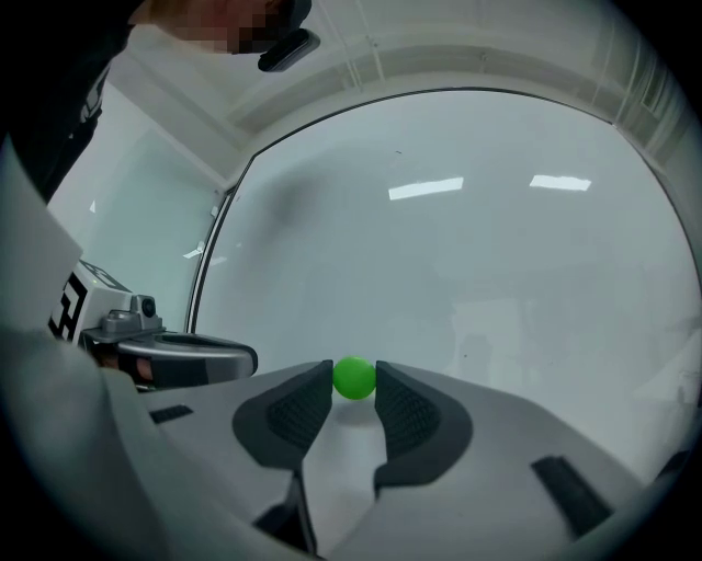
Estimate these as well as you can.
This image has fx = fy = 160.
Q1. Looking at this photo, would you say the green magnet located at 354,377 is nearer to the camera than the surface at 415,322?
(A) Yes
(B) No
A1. (A) Yes

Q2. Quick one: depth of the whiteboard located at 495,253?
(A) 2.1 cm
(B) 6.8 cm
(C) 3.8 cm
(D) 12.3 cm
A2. (D) 12.3 cm

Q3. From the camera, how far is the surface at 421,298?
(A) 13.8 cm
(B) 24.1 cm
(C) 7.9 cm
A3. (A) 13.8 cm

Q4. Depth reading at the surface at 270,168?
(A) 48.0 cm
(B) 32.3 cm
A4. (B) 32.3 cm

